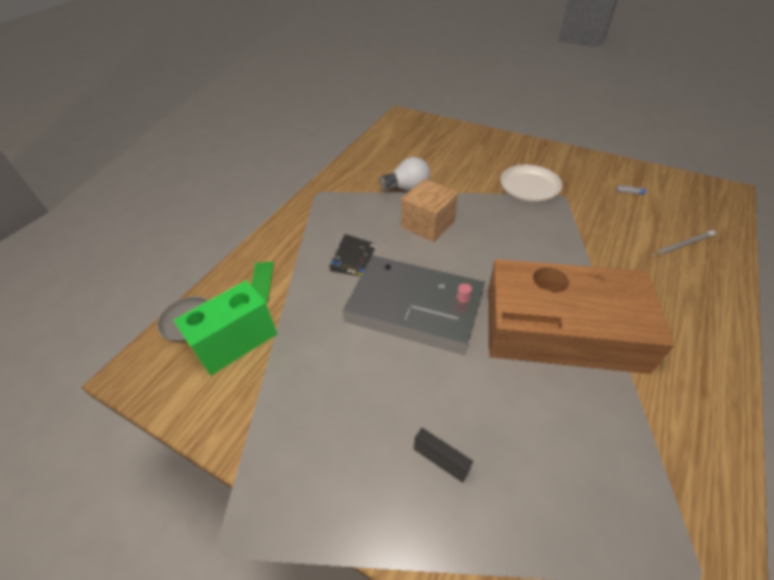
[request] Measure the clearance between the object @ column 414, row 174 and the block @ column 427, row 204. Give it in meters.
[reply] 0.028 m
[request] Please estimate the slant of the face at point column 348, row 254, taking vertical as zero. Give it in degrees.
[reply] 77 degrees
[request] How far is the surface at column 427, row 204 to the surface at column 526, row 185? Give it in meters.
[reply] 0.224 m
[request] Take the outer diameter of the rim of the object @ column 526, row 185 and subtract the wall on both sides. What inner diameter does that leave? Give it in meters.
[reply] 0.095 m
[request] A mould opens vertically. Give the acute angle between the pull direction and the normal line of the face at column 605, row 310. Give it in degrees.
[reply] 0 degrees
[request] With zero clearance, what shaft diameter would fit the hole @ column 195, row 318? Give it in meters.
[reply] 0.021 m
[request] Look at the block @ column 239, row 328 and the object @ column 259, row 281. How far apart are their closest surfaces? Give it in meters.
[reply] 0.015 m
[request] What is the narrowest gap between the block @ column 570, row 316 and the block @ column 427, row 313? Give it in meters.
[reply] 0.007 m
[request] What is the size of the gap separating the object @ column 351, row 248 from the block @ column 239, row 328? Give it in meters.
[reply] 0.115 m
